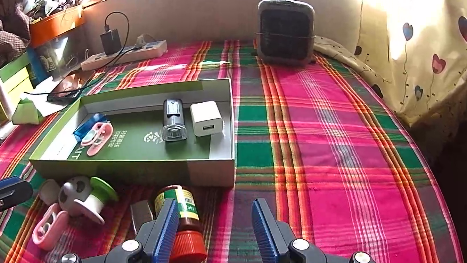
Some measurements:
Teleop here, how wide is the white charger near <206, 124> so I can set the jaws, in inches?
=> Approx. 1.2 inches
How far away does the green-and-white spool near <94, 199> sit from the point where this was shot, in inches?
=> Approx. 6.3 inches
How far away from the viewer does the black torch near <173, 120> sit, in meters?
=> Approx. 0.231 meters
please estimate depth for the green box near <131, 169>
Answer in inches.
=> Approx. 7.0 inches
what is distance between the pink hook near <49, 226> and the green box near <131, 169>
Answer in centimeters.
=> Approx. 10.1 centimeters
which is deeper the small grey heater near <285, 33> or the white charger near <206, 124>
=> The small grey heater
